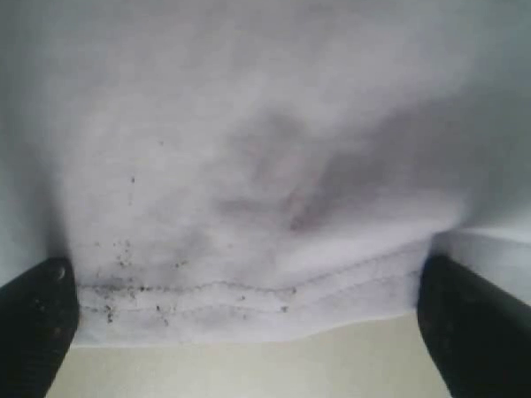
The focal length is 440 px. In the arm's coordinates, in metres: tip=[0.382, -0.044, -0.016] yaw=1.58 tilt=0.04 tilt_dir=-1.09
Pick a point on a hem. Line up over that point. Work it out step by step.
Hem: pixel (230, 296)
Spot straight below the gripper: (252, 292)
Offset right in the image ≈ -0.006 m
Offset up in the image ≈ 0.001 m
Image right, in the arm's axes = (cos(yaw), sin(yaw)) = (cos(1.58), sin(1.58)) = (-0.009, 1.000)
Image up, in the arm's axes = (-sin(yaw), cos(yaw)) = (-1.000, -0.009)
Move = offset right × image right + offset up × image up = -0.006 × (-0.009, 1.000) + 0.001 × (-1.000, -0.009) = (-0.001, -0.006) m
Goal = tip + move = (0.382, -0.044) + (-0.001, -0.006) = (0.381, -0.050) m
Length of the move = √((-0.001)² + (-0.006)²) = 0.006 m
Lined up before moving (within 0.02 m)? 0.006 < 0.02, so yes
